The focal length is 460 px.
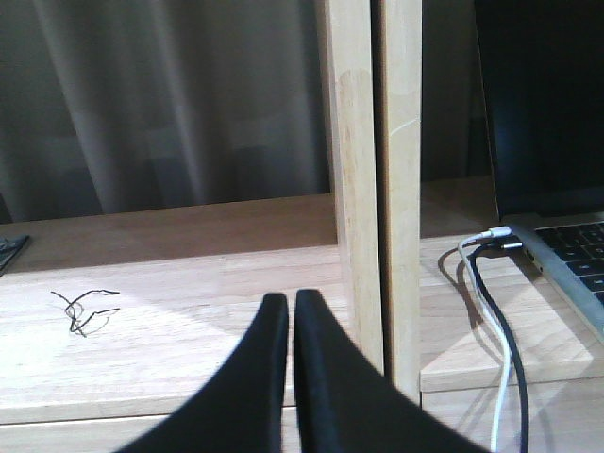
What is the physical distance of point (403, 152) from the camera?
0.239 m

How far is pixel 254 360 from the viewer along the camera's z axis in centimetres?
8.4

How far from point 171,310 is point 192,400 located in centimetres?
34.2

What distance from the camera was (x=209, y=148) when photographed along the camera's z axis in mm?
636

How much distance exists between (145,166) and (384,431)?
24.75 inches

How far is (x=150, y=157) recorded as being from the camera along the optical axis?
642 millimetres

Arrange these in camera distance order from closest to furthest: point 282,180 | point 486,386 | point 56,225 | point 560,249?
point 486,386
point 560,249
point 56,225
point 282,180

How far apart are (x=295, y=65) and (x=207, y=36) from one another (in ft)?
0.374

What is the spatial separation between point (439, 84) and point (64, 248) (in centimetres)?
48.0

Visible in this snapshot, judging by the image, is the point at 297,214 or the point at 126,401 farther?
the point at 297,214

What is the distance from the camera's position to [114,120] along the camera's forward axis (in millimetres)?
614

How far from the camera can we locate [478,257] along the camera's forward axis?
420 mm

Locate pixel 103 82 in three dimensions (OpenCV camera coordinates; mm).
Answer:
(-236, -157, 592)

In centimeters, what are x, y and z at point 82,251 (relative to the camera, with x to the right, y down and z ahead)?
(-22.7, 4.8, 51.2)

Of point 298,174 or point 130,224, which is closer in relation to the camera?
point 130,224

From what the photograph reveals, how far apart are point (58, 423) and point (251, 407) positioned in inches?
12.80

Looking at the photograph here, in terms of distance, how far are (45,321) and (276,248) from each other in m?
0.213

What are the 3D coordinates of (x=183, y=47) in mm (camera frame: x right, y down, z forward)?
(-132, -197, 578)

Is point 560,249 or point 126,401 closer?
point 126,401

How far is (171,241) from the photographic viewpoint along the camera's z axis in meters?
0.510

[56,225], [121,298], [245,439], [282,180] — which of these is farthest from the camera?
[282,180]

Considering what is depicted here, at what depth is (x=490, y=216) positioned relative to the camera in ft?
1.573

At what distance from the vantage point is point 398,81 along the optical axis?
223 millimetres
